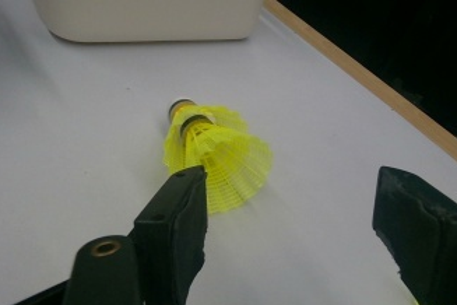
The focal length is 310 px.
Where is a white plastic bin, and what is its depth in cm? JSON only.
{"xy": [81, 20], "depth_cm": 28.4}
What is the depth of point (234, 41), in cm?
40.1
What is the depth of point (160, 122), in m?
0.264
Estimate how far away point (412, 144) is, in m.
0.358
